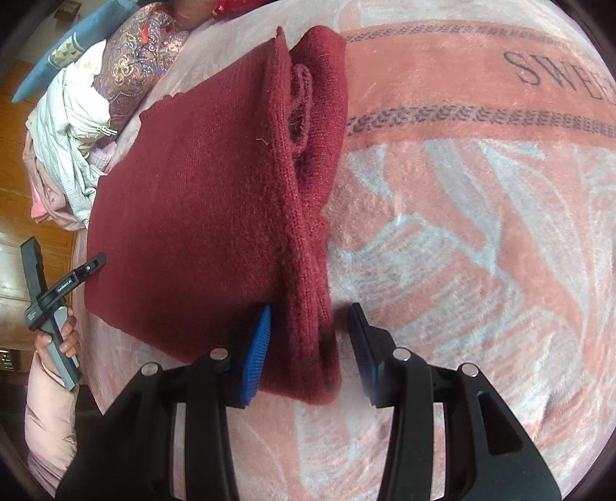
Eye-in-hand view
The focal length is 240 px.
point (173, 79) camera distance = 33 centimeters
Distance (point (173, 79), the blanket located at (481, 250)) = 57 centimeters
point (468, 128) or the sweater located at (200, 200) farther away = the sweater located at (200, 200)
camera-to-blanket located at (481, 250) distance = 9 centimeters
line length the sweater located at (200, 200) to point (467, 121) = 17 centimeters
